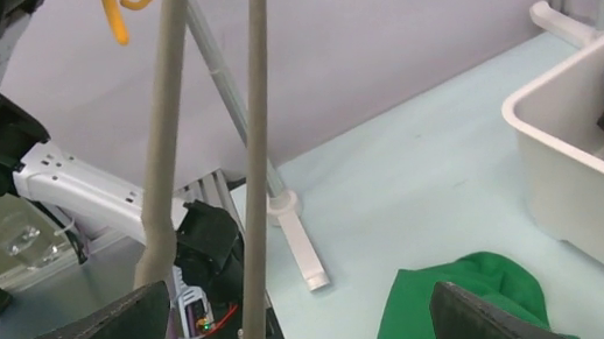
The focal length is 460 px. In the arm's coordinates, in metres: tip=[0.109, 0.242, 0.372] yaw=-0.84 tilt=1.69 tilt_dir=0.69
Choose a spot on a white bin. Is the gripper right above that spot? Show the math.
White bin: at (596, 206)
Where the gripper would land: below the picture
Error right in the picture ~ 0.211 m
Error up in the picture ~ 0.229 m
Picture right, in the arm's axes = (cos(yaw), sin(yaw)) = (cos(-0.84), sin(-0.84)) = (0.667, -0.745)
Picture up, in the arm's axes = (-sin(yaw), cos(yaw)) = (0.745, 0.667)
Move = error right * picture right + error up * picture up = 0.211 * (0.667, -0.745) + 0.229 * (0.745, 0.667) = (0.311, -0.004) m
Target = tip + move = (0.109, 0.242) + (0.311, -0.004) = (0.420, 0.238) m
Length of the move = sqrt(0.311**2 + (-0.004)**2) = 0.311 m
Lined up (within 0.02 m)? 0.311 >= 0.02, so no
